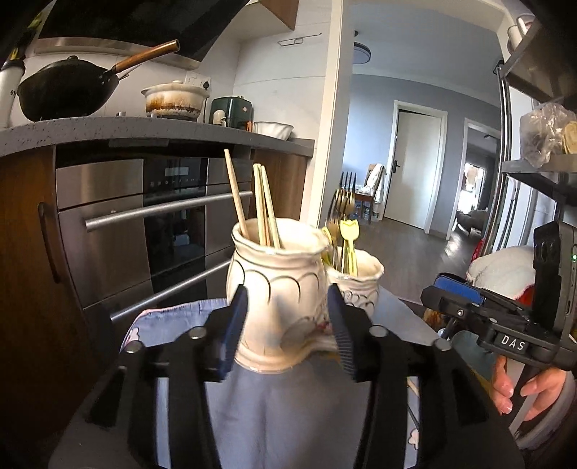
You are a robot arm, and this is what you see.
1. Camera distance of the light-blue cloth seen at (288, 414)?
Maybe 0.16 m.
2. What distance separates the light-blue cloth seen at (288, 414) from the built-in oven seen at (151, 231)?
Straight line: 0.46 m.
3. Would you say the built-in oven seen at (151, 231) lies more than 0.99 m from where the camera is?
No
4. Depth to the point at (393, 173), please.
Roughly 3.33 m.
5. how far away is the point at (443, 168) from the point at (393, 173)
It comes to 0.88 m.
6. How far back from the lens is the point at (327, 370)?
I'd say 0.22 m.
7. The point at (443, 168) closer than 7 m to the lens?
Yes
8. What's the camera's distance to the point at (154, 218)?
Estimated at 0.45 m.
